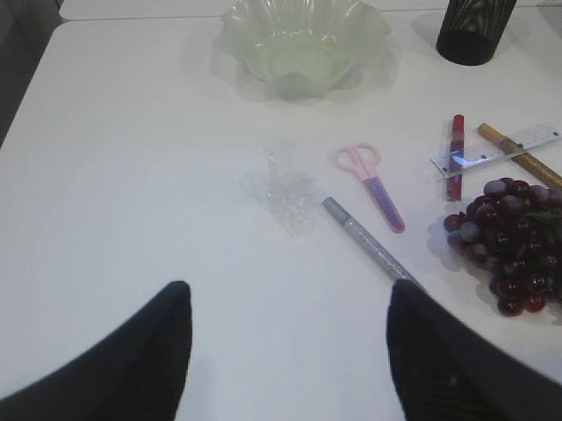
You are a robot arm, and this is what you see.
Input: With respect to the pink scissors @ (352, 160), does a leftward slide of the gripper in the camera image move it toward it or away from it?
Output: Away from it.
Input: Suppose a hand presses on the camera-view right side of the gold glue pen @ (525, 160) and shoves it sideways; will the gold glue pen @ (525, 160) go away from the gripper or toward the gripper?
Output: Toward the gripper.
